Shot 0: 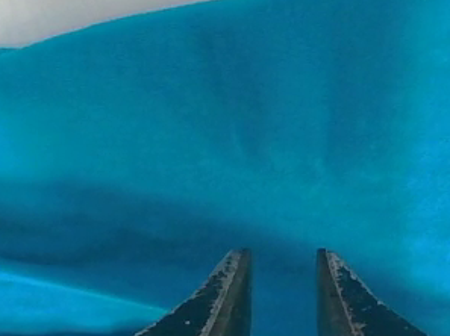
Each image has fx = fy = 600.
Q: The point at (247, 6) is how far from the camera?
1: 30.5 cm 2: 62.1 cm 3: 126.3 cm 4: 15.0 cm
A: 4
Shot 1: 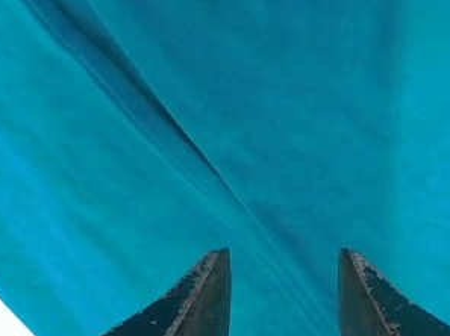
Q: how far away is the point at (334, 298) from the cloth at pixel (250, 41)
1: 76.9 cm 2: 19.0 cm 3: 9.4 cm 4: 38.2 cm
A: 3
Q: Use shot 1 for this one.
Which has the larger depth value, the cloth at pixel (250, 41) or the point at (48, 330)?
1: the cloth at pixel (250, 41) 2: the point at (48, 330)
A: 2
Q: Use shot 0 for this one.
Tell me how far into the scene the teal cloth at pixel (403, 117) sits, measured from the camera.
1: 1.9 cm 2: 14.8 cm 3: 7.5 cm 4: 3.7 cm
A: 2
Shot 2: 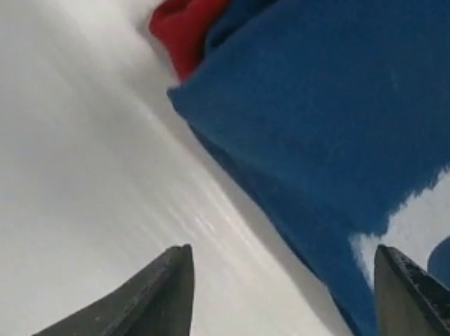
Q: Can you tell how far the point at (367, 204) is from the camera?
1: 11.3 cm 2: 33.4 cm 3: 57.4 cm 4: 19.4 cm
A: 4
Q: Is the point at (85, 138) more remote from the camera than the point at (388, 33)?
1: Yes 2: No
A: 1
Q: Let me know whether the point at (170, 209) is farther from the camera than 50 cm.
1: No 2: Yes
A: 1
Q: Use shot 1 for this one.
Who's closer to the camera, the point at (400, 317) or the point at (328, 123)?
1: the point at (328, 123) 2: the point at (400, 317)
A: 2
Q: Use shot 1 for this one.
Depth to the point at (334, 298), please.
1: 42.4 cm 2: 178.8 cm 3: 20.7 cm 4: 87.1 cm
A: 3
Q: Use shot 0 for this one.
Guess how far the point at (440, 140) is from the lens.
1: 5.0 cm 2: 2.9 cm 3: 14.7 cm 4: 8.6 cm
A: 3
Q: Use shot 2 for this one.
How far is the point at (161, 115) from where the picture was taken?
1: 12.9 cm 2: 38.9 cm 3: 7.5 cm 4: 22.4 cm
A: 4
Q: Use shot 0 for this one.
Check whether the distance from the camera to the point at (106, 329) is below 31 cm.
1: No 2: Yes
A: 2
